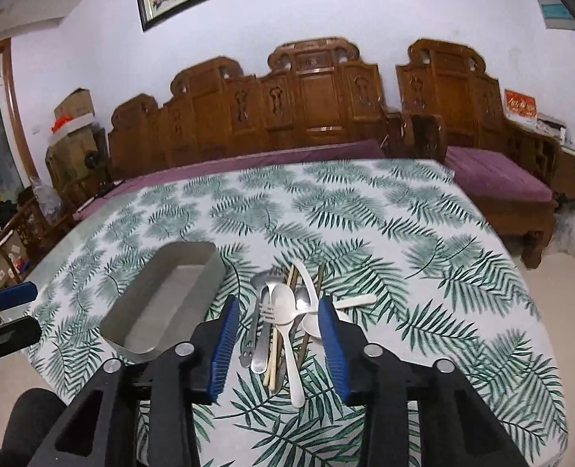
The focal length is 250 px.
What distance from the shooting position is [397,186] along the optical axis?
54.7 cm

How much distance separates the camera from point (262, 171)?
0.767 meters

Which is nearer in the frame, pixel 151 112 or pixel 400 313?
pixel 400 313

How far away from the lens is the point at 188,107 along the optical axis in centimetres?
139.7

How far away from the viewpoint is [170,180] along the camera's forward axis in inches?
52.41

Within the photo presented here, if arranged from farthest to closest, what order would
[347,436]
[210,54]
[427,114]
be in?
[210,54], [427,114], [347,436]

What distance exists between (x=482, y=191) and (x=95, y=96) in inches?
108.84

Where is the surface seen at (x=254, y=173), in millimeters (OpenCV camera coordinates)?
(-105, -193, 771)

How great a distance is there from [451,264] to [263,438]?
34.3 cm

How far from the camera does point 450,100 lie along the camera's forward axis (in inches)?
40.09

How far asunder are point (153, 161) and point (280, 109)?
101.7 cm

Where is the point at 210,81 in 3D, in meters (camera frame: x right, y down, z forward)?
(-0.475, -0.964, 1.296)

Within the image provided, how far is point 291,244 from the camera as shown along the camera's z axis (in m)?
0.427

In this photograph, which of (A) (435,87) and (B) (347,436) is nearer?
(B) (347,436)

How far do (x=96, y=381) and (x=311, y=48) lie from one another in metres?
1.527

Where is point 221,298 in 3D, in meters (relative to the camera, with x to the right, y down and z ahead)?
(-0.097, 0.095, 0.345)

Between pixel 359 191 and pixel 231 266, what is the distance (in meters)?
0.335

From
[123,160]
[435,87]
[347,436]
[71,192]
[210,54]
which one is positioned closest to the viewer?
[347,436]

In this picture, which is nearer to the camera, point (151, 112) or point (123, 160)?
point (151, 112)

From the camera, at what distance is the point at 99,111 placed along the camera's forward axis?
154.5 centimetres

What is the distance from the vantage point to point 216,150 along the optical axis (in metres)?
1.459

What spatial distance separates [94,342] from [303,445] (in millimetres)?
357

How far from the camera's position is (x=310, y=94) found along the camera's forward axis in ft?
4.020
